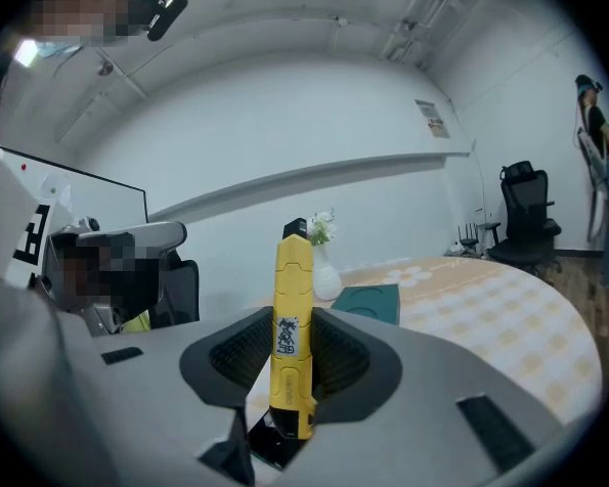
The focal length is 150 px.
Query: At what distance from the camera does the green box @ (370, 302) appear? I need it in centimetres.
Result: 33.0 cm
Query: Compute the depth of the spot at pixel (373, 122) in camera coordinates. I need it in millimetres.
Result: 1134 mm
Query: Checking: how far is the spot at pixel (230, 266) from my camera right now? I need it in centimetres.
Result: 120.1 cm
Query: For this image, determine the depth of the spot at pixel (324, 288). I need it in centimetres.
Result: 51.7 cm
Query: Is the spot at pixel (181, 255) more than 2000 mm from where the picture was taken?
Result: no
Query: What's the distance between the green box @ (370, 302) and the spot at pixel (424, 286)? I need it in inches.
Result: 9.1 in
